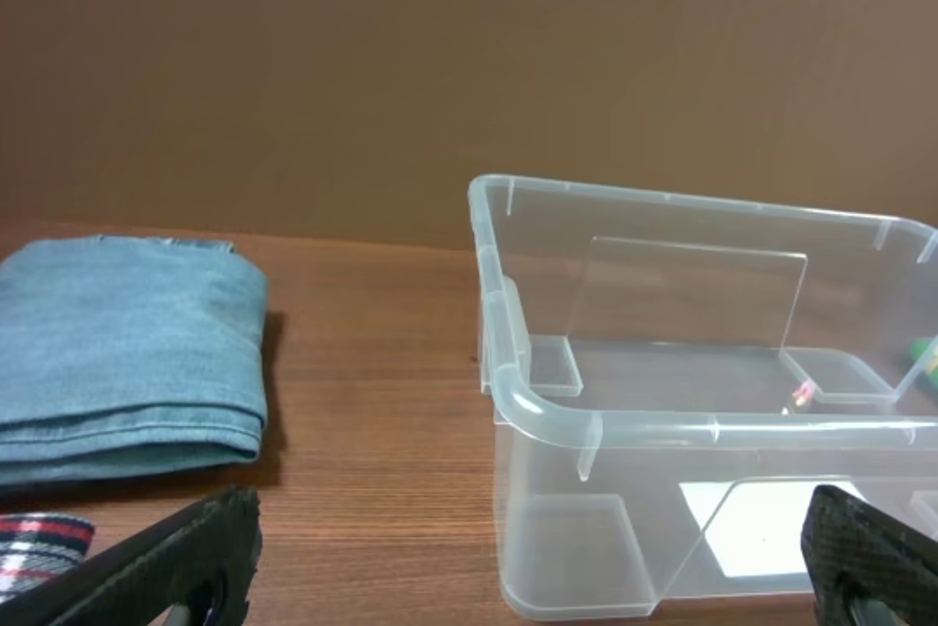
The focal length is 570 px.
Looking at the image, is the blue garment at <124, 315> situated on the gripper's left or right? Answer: Left.
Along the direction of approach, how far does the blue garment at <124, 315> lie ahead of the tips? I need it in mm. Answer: 233 mm.
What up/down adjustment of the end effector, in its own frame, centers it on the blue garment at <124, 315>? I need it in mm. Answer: Down 77 mm.
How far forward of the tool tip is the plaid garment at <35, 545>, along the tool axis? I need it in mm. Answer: 80 mm.
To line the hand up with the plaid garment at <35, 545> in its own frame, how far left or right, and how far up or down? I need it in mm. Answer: Left 190 mm, down 99 mm.
